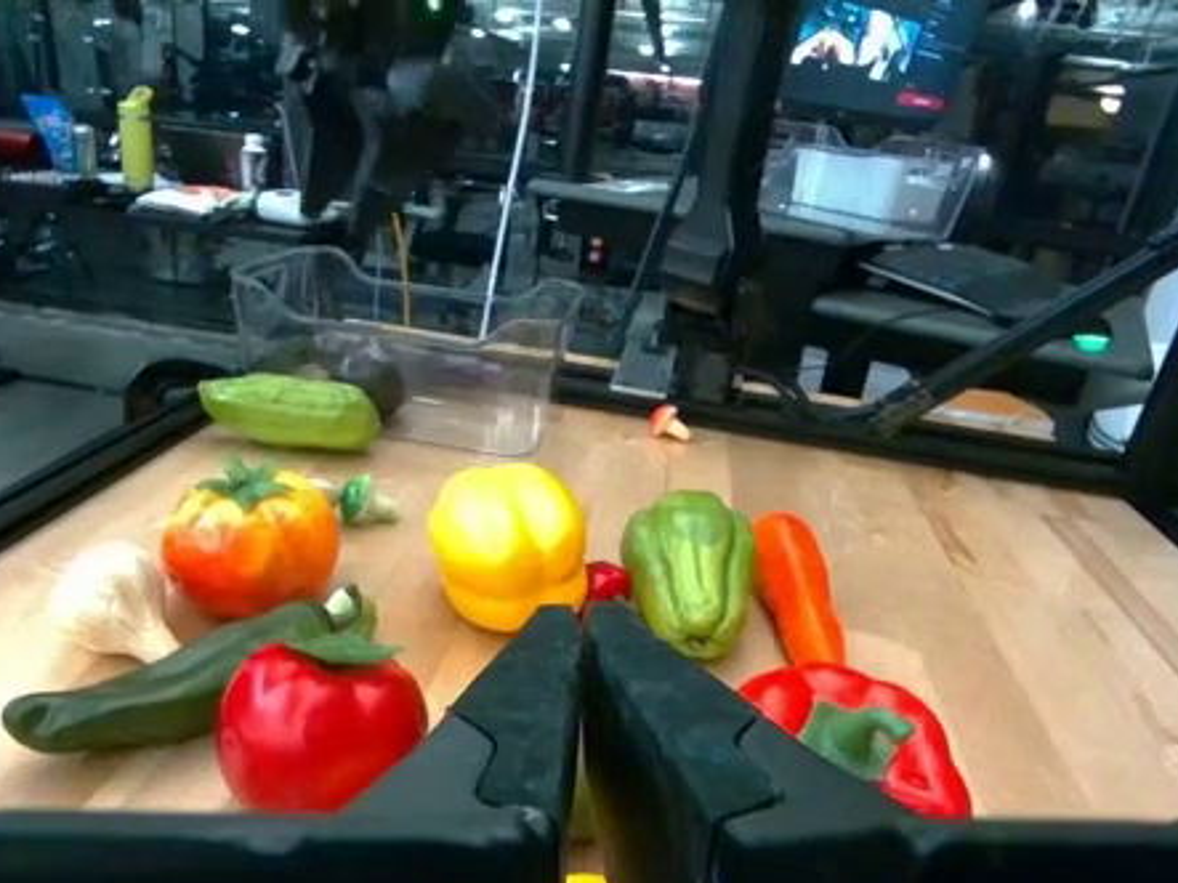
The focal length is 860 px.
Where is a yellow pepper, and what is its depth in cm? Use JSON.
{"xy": [506, 522], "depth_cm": 40.7}
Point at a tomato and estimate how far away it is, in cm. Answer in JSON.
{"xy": [251, 527], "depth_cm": 39.1}
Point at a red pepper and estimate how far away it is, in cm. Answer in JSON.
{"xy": [854, 716], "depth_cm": 26.6}
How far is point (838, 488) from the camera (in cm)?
65.6
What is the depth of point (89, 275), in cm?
361.1
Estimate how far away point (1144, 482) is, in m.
0.696
